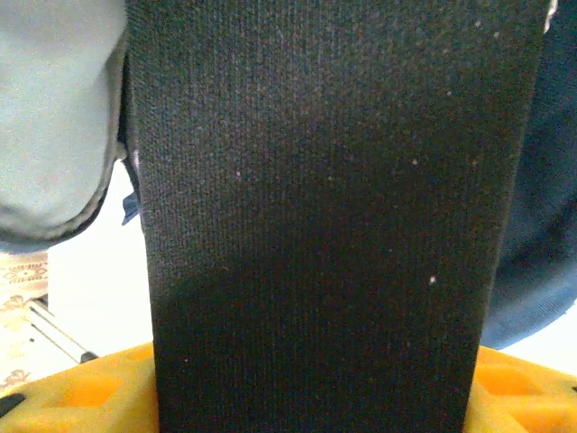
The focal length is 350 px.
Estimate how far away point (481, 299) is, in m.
0.06
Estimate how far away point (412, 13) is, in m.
0.05
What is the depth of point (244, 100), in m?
0.05
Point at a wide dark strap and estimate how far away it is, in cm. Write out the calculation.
Position in the image: (315, 181)
Opposite edges: (141, 216), (505, 216)
Size in the image = 505 - 141 = 364 px
Real size ≈ 5.6 cm
Depth = focal length × real size / size in the image = 350 × 5.6 / 364 = 5.4 cm
